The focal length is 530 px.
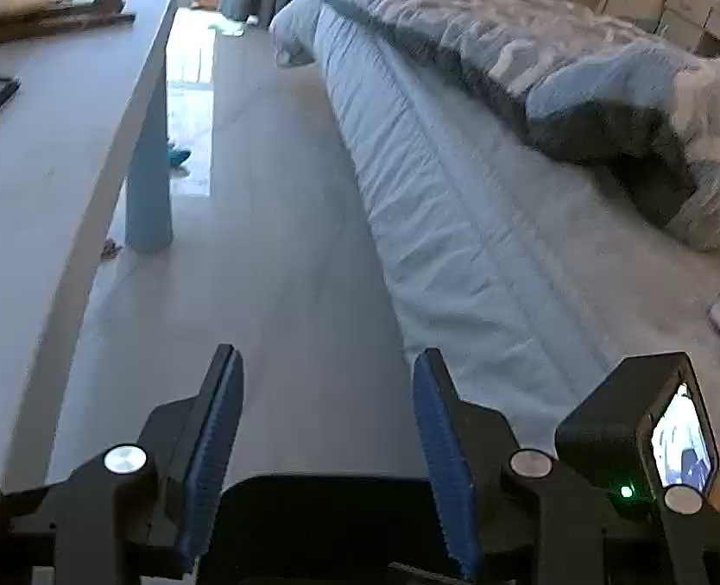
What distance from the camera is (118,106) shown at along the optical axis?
0.337 metres

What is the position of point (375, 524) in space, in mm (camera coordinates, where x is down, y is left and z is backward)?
(203, -16, -433)

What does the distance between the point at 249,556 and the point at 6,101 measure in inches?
18.31

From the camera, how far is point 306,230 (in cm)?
100.8

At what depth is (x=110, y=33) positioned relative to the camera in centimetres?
42.2

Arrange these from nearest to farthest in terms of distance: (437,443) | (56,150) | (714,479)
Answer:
1. (437,443)
2. (714,479)
3. (56,150)

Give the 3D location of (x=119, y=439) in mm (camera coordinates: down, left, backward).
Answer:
(201, 309, -626)

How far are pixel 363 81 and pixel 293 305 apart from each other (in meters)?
0.388

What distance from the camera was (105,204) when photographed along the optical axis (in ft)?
0.970

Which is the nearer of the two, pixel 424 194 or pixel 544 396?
pixel 544 396

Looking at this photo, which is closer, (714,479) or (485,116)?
(714,479)

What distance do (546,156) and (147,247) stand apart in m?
0.672

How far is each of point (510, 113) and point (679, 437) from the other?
0.413 meters

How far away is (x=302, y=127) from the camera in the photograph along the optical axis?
4.195ft

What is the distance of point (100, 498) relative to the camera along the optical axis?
0.223 feet

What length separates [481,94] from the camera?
20.78 inches

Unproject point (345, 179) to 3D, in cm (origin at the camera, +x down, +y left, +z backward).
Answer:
(-24.9, 3.1, -115.6)

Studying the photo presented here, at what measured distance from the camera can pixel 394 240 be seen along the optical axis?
64.5 cm

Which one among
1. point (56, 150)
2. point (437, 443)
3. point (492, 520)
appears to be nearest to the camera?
point (492, 520)

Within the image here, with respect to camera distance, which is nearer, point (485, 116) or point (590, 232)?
point (590, 232)

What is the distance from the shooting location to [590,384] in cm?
34.4

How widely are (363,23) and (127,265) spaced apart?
0.552 meters

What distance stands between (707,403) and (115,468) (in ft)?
1.109
